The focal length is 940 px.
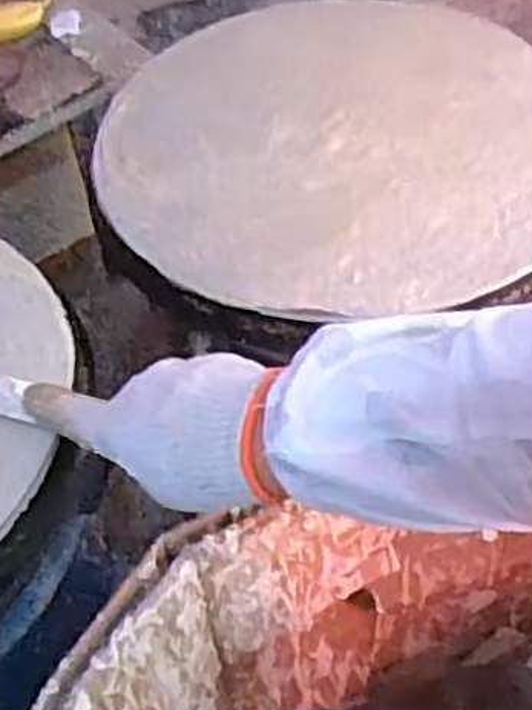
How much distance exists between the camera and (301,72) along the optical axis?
796 mm

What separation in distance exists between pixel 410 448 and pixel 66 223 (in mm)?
742

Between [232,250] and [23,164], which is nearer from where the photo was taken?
[232,250]

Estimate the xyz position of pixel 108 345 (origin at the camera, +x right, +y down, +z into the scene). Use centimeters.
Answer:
(-22.9, -1.3, 135.0)

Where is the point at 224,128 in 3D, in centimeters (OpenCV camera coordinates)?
(-3.4, -18.3, 76.0)

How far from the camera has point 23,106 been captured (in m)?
0.924

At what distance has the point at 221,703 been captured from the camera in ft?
2.833

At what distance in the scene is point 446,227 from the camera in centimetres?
67.9

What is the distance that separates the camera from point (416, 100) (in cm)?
77.8

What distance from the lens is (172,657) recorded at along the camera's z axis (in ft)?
2.177

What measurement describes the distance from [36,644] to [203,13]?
3.142 feet

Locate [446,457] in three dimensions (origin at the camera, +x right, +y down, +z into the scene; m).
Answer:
(0.081, 0.046, 0.420)

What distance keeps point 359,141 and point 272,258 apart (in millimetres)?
140

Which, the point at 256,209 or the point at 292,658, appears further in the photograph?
the point at 292,658

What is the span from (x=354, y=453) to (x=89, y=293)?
0.881m

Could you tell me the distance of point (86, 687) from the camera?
0.577m

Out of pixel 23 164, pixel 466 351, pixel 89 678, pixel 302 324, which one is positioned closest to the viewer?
pixel 466 351

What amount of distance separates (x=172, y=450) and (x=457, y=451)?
153mm

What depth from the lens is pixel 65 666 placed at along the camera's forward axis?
1.925 feet

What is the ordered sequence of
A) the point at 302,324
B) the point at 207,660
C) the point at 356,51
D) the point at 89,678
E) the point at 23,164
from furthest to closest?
the point at 23,164 > the point at 356,51 > the point at 207,660 > the point at 302,324 > the point at 89,678

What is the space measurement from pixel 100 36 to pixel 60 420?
61.0 centimetres

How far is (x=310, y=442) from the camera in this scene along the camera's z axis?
1.434 feet

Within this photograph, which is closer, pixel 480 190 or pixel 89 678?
pixel 89 678
